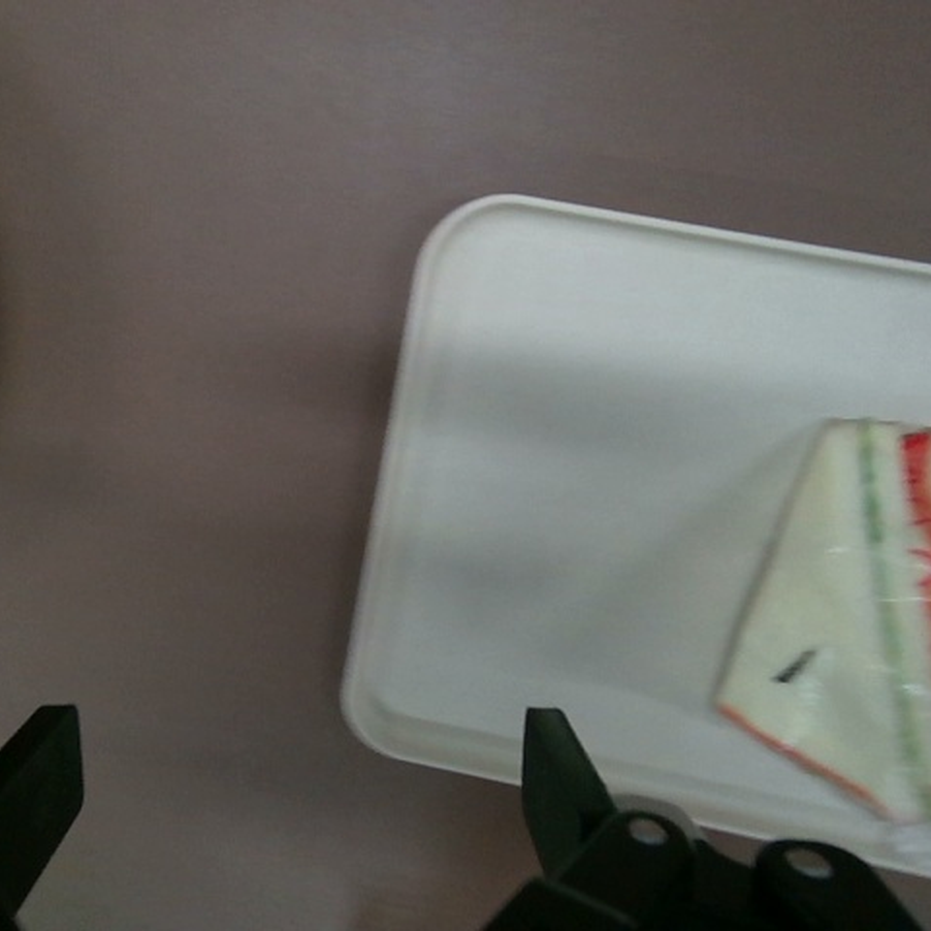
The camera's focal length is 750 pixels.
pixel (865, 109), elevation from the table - 0.0 inches
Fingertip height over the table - 7.2 inches
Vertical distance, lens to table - 12.5 inches
